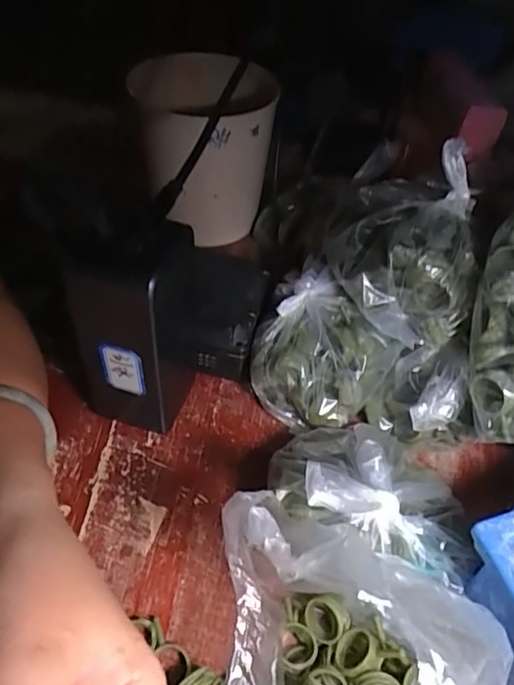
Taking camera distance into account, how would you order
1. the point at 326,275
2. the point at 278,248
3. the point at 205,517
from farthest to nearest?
the point at 278,248
the point at 326,275
the point at 205,517

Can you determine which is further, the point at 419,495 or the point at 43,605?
the point at 419,495

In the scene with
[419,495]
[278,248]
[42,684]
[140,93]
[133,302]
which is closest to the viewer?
[42,684]

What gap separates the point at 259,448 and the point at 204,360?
0.071 m

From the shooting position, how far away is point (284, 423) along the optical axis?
351 millimetres

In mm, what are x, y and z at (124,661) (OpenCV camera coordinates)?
(-46, 110, 186)

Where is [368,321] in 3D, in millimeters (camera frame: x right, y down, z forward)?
(66, -12, 319)

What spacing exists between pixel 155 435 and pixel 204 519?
0.063m

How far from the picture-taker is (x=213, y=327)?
1.133ft

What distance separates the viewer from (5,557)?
7.42 inches

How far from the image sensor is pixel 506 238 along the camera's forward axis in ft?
0.935

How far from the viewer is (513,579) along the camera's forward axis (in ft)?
0.706

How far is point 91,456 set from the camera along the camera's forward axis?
329mm

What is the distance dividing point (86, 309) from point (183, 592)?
0.503 feet

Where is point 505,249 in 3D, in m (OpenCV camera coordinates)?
(0.130, -0.048, 0.281)

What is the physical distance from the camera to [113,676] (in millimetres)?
183

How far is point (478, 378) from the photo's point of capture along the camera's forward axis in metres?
0.281

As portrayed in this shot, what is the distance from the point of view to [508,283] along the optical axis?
26.7cm

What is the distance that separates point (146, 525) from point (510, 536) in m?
0.186

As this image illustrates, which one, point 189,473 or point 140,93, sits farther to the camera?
point 140,93

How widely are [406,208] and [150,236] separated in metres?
0.158

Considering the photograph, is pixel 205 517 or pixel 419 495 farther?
pixel 205 517

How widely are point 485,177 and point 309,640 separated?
533 mm
